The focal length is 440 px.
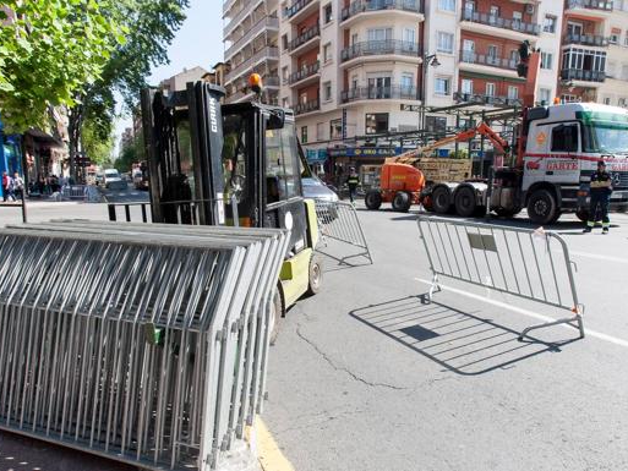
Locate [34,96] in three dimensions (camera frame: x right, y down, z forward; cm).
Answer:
(-299, -149, 481)

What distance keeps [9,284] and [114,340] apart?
0.92m

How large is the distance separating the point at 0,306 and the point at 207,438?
1658 millimetres

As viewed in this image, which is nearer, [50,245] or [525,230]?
[50,245]

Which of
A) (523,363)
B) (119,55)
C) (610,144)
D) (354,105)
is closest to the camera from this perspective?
(523,363)

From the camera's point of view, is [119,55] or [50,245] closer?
[50,245]

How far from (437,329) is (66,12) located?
5252 millimetres

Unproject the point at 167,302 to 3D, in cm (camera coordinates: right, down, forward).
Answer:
(-85, 39, 259)

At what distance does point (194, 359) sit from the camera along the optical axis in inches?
97.2

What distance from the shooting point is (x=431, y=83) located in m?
37.1

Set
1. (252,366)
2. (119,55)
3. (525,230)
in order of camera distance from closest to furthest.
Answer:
1. (252,366)
2. (525,230)
3. (119,55)

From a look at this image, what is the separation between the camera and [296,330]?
4887 millimetres

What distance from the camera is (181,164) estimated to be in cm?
461

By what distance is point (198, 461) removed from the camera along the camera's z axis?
7.69 feet

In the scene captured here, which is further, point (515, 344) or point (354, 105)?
point (354, 105)

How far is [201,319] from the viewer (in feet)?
7.76

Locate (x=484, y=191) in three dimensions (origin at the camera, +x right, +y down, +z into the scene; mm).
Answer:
(5987, -1548, 15298)

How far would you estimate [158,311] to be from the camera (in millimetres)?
2492

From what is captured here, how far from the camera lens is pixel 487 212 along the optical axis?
1535cm

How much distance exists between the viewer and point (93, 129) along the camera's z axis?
139 ft

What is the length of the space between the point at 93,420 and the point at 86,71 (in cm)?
409

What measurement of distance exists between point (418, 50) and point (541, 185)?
27.0 metres

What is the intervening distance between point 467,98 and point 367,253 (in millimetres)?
34069
